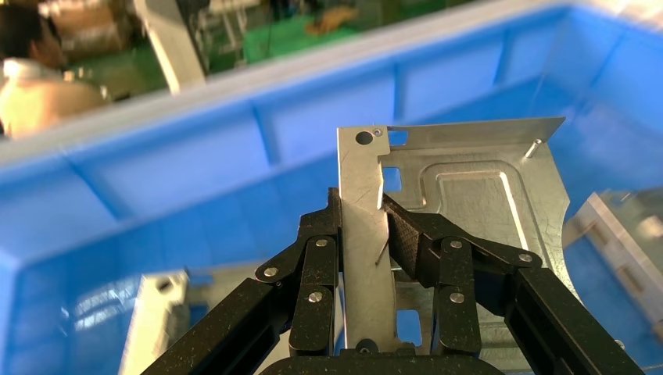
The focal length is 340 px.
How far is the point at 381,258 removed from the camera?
13.8cm

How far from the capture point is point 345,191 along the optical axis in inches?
5.99

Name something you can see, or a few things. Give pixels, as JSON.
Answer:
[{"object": "blue bin", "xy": [195, 156]}]

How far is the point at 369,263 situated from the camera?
13.7 cm

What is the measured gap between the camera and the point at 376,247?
140 millimetres

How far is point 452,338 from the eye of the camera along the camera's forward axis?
0.081 meters
